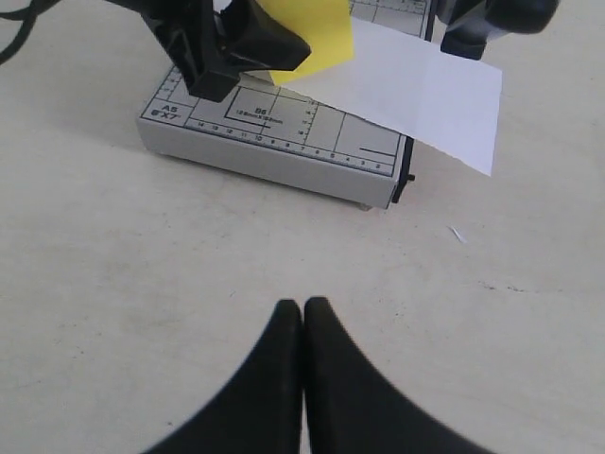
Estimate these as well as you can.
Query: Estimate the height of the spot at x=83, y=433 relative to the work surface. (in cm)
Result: ~0.0 centimeters
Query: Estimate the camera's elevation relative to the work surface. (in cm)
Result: ~26.8 centimeters
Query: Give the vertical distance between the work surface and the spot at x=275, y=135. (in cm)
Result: ~3.9 centimeters
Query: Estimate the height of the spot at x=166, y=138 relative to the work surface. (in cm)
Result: ~2.6 centimeters
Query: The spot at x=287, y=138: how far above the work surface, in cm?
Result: ~3.9 centimeters
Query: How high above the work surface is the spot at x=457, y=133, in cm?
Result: ~3.8 centimeters
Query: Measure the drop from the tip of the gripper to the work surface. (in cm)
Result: ~15.1 centimeters
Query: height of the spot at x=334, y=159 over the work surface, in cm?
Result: ~3.9 centimeters
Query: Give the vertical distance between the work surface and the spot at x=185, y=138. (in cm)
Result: ~3.1 centimeters
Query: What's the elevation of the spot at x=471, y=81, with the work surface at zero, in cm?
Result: ~3.6 centimeters
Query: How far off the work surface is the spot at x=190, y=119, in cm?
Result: ~3.9 centimeters
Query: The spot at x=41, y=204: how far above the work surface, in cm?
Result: ~0.0 centimeters
